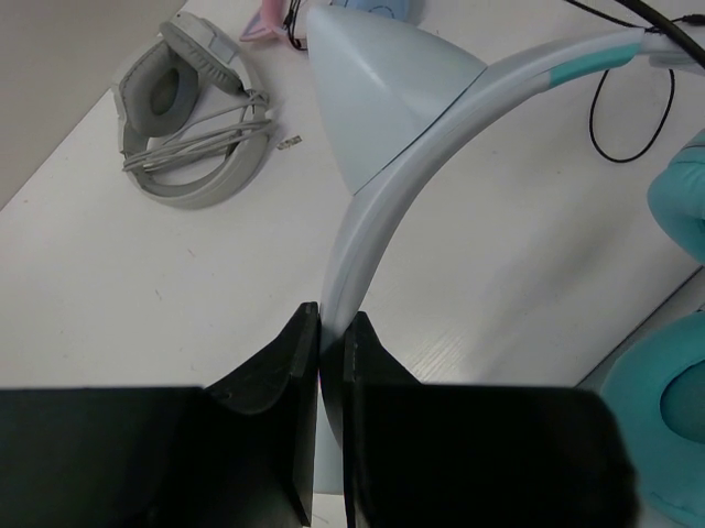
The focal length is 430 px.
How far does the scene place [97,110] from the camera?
626 millimetres

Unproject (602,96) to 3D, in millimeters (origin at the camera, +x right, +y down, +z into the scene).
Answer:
(234, -161, 401)

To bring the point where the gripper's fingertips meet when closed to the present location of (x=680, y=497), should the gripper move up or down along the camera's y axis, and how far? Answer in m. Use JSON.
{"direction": "down", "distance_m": 0.059}

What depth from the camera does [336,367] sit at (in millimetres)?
119

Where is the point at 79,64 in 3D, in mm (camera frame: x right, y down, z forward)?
(-371, -277, 582)

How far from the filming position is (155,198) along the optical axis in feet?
1.636

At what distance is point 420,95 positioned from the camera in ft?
0.346

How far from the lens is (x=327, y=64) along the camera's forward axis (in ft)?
0.386

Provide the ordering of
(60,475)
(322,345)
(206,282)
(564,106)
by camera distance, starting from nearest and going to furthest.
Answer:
(60,475)
(322,345)
(564,106)
(206,282)

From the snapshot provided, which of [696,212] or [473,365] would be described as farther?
[473,365]

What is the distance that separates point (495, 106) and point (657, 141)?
368mm

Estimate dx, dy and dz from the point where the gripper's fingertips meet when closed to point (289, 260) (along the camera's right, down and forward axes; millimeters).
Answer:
(-62, -25, 319)

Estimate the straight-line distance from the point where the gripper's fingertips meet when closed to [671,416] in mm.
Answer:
135

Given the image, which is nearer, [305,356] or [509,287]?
[305,356]

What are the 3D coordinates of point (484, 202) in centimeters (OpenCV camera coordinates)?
(12.6, -6.2, 41.4)

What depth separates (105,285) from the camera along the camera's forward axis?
21.46 inches

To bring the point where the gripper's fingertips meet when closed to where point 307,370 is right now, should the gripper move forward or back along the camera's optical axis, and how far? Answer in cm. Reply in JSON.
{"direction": "back", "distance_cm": 5.9}

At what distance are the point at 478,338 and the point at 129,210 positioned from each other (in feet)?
1.511

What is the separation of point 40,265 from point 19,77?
0.802 feet

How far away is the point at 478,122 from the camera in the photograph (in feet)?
0.342

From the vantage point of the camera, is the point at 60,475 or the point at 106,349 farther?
the point at 106,349

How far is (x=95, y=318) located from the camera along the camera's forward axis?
53.8cm

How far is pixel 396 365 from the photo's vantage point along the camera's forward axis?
0.310ft

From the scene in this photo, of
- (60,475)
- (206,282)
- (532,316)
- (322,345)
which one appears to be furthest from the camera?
(206,282)

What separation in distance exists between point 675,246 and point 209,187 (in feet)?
1.477

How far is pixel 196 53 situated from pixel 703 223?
48.5 centimetres

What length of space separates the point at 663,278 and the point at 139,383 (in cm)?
53.6
